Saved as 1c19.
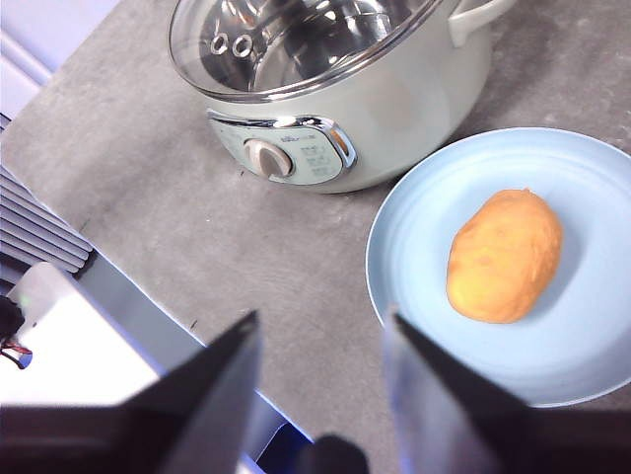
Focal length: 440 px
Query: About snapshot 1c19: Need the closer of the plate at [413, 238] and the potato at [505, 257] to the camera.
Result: I'd say the potato.
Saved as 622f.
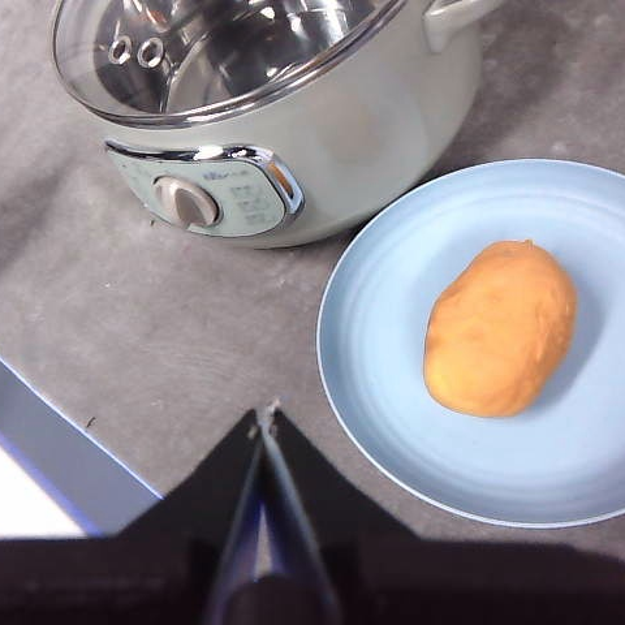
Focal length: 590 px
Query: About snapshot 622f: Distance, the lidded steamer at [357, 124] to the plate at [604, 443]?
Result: About 194 mm apart.
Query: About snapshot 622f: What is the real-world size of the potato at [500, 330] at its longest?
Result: close to 87 mm
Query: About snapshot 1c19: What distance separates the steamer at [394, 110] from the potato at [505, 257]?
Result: Estimated: 122 mm.
